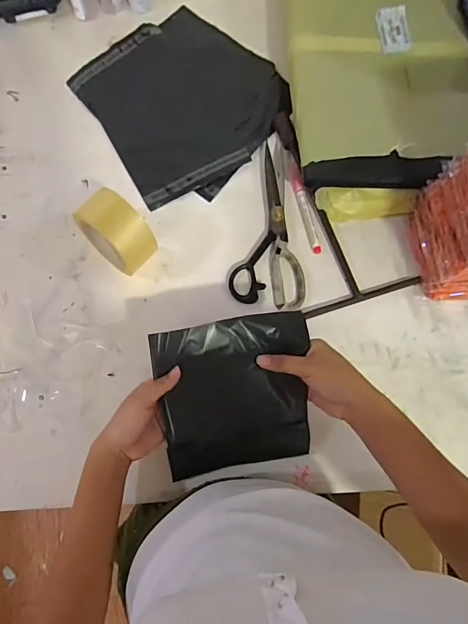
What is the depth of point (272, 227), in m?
0.551
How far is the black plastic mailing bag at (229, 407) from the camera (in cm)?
45.5
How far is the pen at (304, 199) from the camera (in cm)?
55.9
